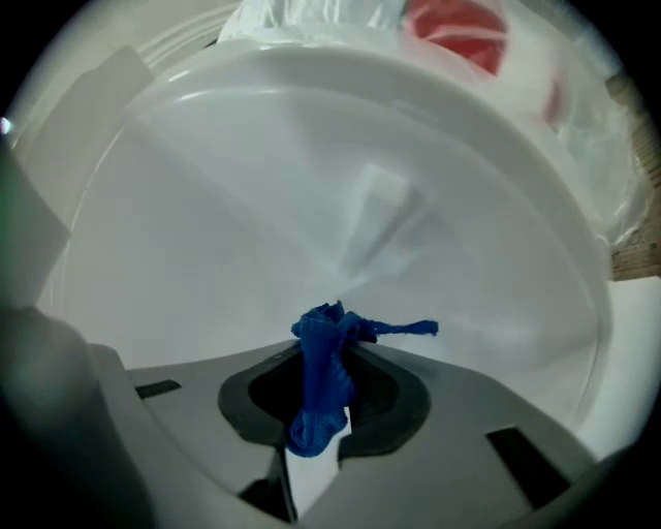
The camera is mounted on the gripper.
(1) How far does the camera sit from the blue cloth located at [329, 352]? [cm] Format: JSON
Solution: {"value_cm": 8.8}
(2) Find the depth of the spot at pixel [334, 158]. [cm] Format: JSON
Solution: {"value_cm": 16.1}
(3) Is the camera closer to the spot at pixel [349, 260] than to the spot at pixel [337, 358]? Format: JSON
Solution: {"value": false}
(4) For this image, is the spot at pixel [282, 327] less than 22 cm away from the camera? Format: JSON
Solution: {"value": true}
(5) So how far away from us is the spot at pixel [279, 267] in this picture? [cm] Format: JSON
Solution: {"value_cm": 17.2}
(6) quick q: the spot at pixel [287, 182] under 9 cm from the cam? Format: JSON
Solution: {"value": false}
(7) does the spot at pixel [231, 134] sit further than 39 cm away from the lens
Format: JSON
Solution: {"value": false}
